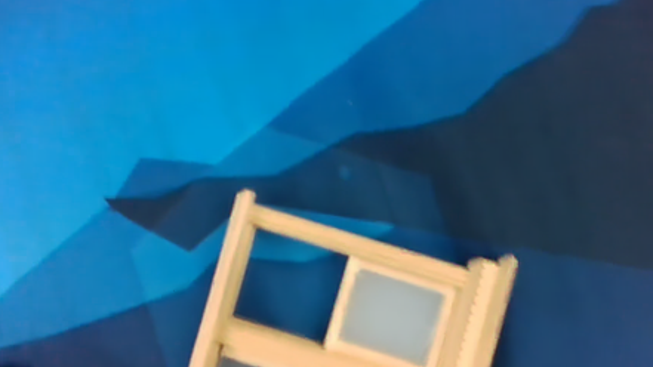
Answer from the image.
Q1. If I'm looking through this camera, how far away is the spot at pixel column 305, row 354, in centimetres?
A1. around 35.4 centimetres

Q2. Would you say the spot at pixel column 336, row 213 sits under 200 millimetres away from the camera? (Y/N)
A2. N

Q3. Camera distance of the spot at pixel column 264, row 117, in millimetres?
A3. around 372 millimetres

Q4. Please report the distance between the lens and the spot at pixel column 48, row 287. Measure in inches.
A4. around 15.1 inches

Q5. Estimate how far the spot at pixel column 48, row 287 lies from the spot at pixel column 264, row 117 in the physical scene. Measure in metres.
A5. around 0.153 metres

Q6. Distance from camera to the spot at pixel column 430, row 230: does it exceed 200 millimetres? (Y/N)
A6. Y

